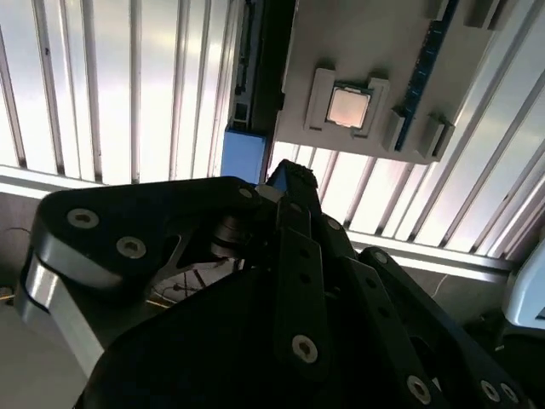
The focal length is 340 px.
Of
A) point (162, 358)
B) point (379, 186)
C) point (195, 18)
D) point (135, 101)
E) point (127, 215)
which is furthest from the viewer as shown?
point (379, 186)

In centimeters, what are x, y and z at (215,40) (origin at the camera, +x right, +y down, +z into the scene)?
(-4.8, -14.0, 29.0)

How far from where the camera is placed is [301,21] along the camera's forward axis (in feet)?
0.891

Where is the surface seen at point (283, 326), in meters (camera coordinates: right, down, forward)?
(0.003, 0.025, 0.067)

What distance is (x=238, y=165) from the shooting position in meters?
0.175

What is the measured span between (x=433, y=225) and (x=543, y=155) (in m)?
0.125

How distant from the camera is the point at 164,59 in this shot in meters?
0.300

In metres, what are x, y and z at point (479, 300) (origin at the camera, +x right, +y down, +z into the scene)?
(0.290, 0.135, 0.464)

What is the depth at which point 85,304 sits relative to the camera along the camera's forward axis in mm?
67

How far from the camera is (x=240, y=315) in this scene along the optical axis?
0.074 m

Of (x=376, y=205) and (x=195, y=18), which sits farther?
(x=376, y=205)

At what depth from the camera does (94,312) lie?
6.7 centimetres

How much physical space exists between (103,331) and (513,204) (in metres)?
0.427

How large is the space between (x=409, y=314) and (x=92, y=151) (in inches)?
13.68

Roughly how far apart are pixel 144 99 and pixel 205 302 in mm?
293

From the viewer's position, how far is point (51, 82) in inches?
12.40

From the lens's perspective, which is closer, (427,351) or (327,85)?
(427,351)

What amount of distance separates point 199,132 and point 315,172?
0.125m

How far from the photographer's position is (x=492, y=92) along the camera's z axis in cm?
30.6

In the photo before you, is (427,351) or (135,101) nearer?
(427,351)

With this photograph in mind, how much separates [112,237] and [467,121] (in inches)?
13.51

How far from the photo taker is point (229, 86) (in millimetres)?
310

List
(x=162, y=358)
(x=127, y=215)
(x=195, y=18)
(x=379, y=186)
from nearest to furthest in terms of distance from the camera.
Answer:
1. (x=162, y=358)
2. (x=127, y=215)
3. (x=195, y=18)
4. (x=379, y=186)
